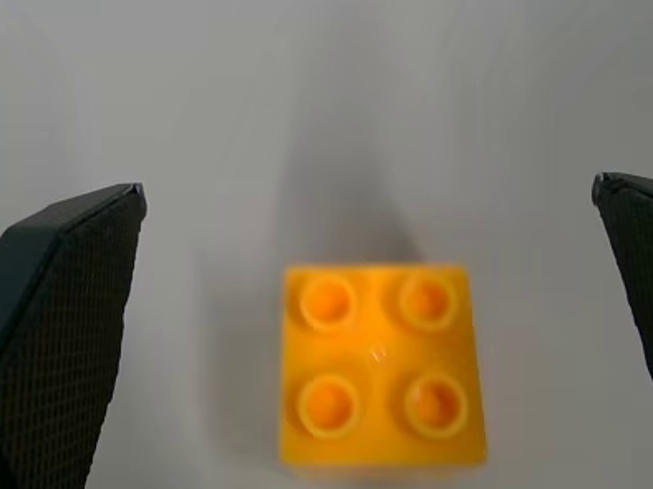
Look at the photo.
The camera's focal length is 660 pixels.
Query: the yellow-orange cube, width
Roughly is fine.
Result: I'd estimate 3 cm.
